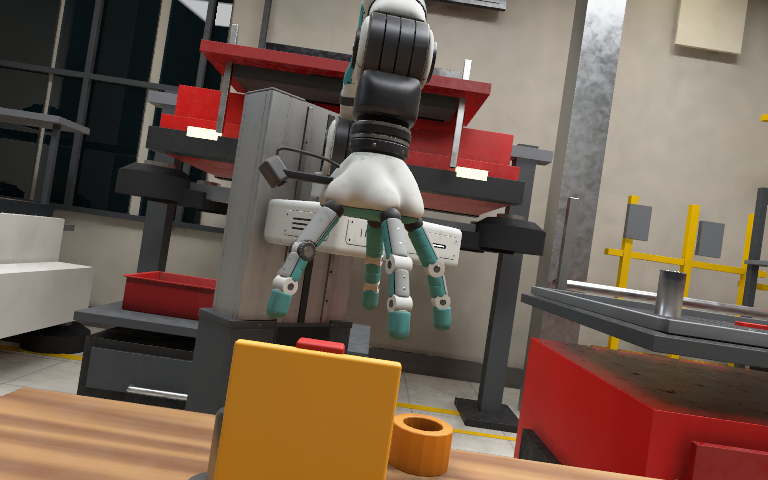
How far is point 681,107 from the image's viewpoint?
4888mm

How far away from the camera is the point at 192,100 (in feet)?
10.472

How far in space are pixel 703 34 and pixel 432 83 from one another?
3.459 meters

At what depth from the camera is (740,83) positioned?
16.070ft

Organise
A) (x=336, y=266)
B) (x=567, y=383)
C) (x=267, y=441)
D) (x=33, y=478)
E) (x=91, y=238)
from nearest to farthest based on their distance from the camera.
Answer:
(x=267, y=441) < (x=33, y=478) < (x=336, y=266) < (x=567, y=383) < (x=91, y=238)

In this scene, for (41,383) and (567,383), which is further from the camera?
(41,383)

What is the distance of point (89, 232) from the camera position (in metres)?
4.802

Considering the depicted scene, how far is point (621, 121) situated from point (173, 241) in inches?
167.51

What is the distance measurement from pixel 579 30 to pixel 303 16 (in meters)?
2.428

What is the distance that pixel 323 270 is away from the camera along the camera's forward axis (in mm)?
1068

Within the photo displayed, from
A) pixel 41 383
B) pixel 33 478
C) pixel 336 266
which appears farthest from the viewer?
pixel 41 383

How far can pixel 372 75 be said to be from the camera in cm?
49.3

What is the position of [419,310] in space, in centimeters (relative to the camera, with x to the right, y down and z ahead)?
(32.4, 64.4, 483.0)

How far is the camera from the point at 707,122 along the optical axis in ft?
16.040

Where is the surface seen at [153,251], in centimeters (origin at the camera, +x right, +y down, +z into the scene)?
(-159.7, 8.0, 366.3)

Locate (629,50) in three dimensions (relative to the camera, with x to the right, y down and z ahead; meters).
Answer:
(2.271, -1.753, 4.889)

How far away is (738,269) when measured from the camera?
14.004 ft

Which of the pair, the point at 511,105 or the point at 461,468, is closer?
the point at 461,468

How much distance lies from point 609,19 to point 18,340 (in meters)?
4.928

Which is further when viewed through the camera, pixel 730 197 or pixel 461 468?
pixel 730 197

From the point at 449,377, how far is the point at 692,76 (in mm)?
3569

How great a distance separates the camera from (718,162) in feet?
16.027

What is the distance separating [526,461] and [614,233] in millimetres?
4657
